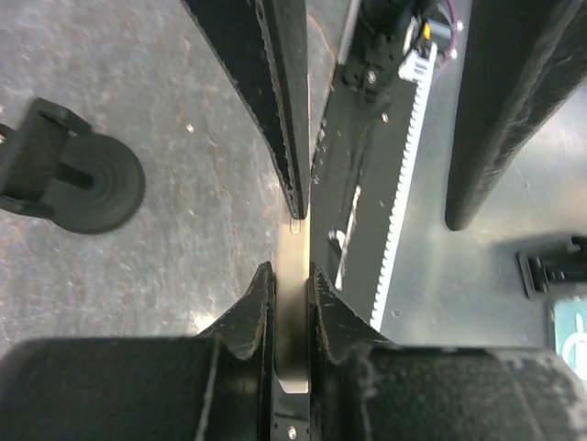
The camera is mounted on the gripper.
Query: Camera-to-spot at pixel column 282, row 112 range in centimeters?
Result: The depth is 9.3cm.
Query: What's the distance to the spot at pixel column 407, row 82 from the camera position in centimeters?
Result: Roughly 47.0cm from the viewpoint.
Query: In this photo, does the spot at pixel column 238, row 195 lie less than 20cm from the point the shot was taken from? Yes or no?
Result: No.
